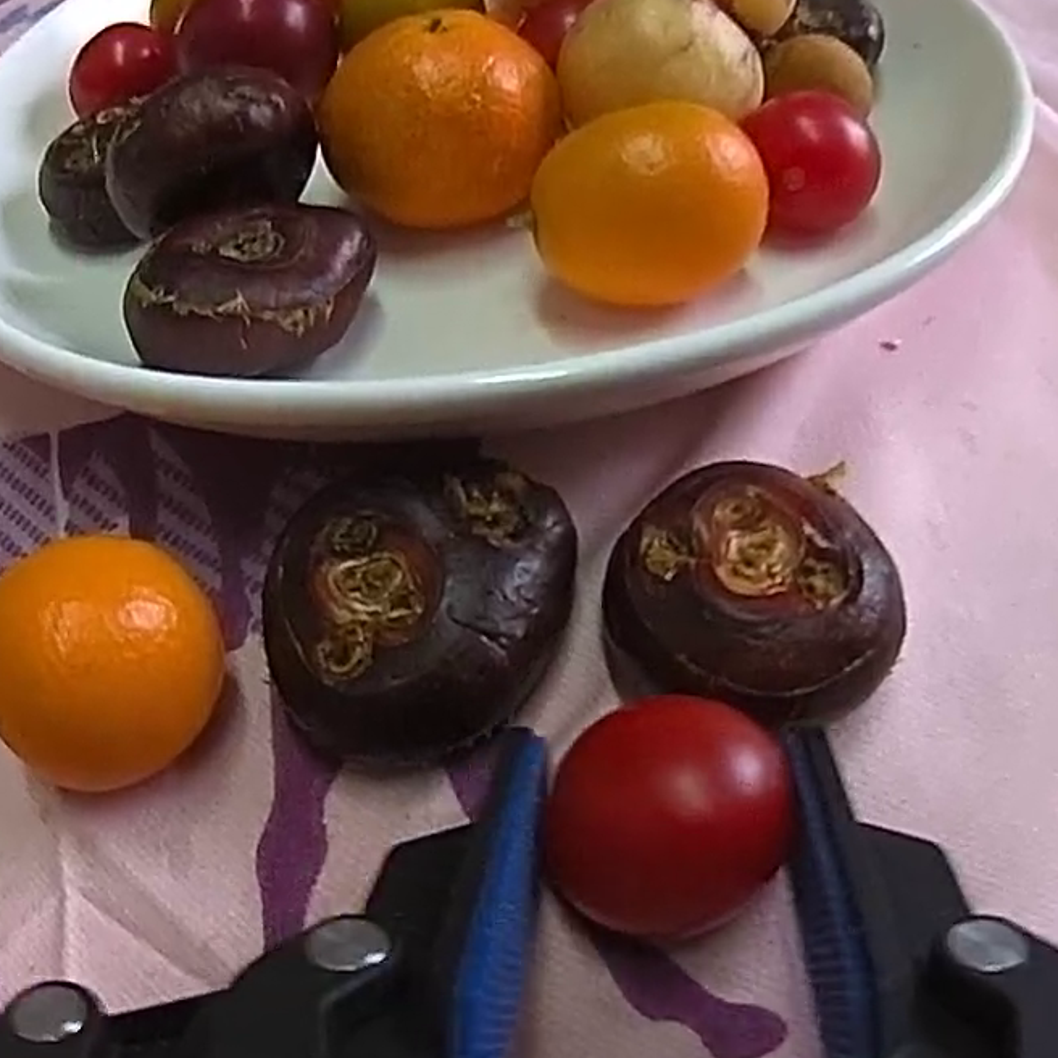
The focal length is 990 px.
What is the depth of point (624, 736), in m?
0.112
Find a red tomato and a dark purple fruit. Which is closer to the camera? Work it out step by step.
Red tomato: pixel (671, 803), depth: about 10.6 cm
Dark purple fruit: pixel (752, 592), depth: about 12.8 cm
Depths: 10.6 < 12.8
Closer: red tomato
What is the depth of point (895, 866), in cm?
9.2
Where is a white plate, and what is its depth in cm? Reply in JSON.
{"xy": [465, 337], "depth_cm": 17.3}
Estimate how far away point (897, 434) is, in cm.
17.3
